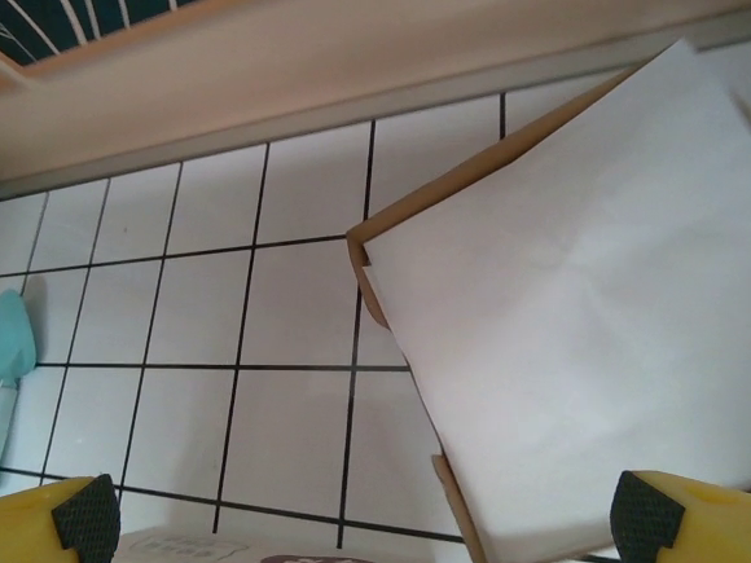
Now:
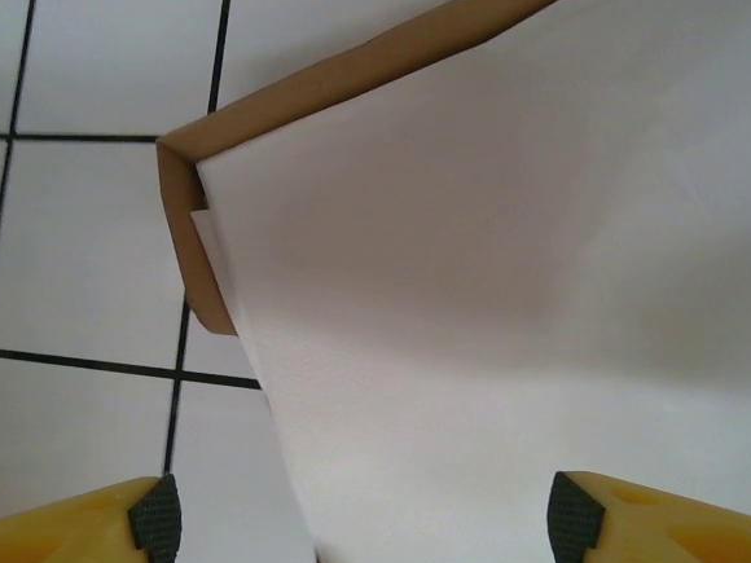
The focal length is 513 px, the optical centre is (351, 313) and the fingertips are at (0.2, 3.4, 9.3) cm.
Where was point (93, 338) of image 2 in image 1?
[305, 352]
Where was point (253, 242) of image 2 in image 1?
[395, 278]
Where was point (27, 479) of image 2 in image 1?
[269, 438]
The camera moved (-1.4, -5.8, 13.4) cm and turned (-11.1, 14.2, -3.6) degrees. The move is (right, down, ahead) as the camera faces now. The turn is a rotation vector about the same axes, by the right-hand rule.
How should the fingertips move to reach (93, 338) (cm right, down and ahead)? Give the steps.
In image 1: (305, 352)
Lens distortion: small
Without the rotation = (305, 352) rotated by (11.1, -14.2, 3.6) degrees = (171, 244)
Parallax in y = 244 - 338 = -94 px
Pixels from centre = 244 - 313 = -69 px
Depth = (focal length × move down - pixels from centre × move ahead) / parallax = (513 × (-5.8) - (-69) × 13.4) / (-94) = (-2975.4 - (-924.6)) / (-94) = -2050.8 / (-94) = 21.8 cm
Right of the camera = (x - centre x) × depth / focal length = (93 - 351) × 21.8 / 513 = -11.0 cm
Down from the camera = (y - centre y) × depth / focal length = (338 - 313) × 21.8 / 513 = 1.1 cm
From the fingertips = (right, down, depth) - fingertips = (-11.0, 1.1, 21.8) - (0.2, 3.4, 9.3) = (-11.2, -2.3, 12.5) cm
Between the fingers? no
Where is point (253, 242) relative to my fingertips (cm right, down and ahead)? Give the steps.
In image 1: (395, 278)
Lens distortion: small
Without the rotation = (395, 278) rotated by (11.1, -14.2, 3.6) degrees = (272, 173)
Parallax in y = 173 - 242 = -69 px
Pixels from centre = 173 - 313 = -140 px
Depth = (focal length × move down - pixels from centre × move ahead) / parallax = (513 × (-5.8) - (-140) × 13.4) / (-69) = (-2975.4 - (-1876)) / (-69) = -1099.4 / (-69) = 15.9 cm
Right of the camera = (x - centre x) × depth / focal length = (253 - 351) × 15.9 / 513 = -3.0 cm
Down from the camera = (y - centre y) × depth / focal length = (242 - 313) × 15.9 / 513 = -2.2 cm
From the fingertips = (right, down, depth) - fingertips = (-3.0, -2.2, 15.9) - (0.2, 3.4, 9.3) = (-3.2, -5.6, 6.6) cm
Between the fingers? no
